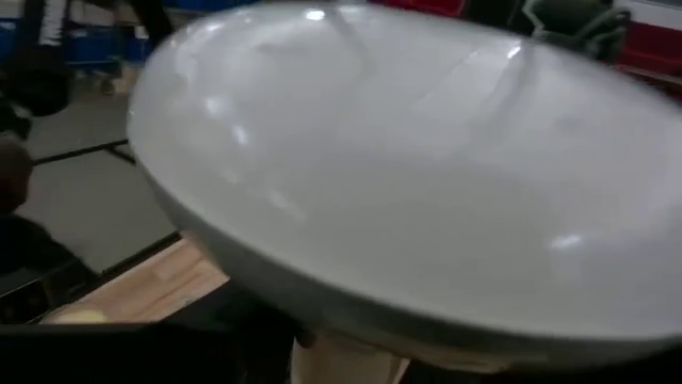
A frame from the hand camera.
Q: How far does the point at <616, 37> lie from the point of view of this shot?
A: 0.325 metres
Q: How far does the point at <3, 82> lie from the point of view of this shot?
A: 0.442 metres
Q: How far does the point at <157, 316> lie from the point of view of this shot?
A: 0.383 metres
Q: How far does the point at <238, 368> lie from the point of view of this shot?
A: 0.056 metres
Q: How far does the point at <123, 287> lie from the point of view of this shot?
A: 0.405 metres
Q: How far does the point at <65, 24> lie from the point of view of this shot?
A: 0.483 metres
